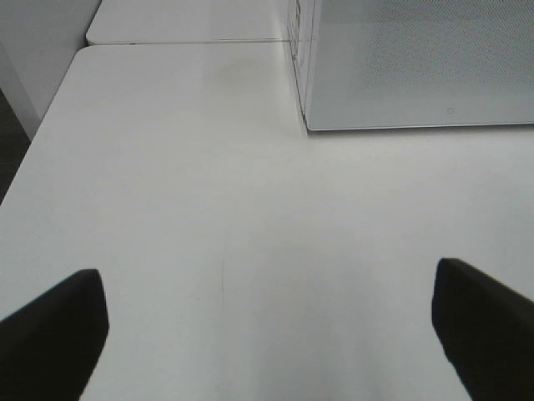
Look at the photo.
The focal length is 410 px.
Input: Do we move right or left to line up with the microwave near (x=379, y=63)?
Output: Right
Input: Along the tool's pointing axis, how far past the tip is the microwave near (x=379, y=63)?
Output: About 364 millimeters
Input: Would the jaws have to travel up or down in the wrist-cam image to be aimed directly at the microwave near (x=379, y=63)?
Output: Up
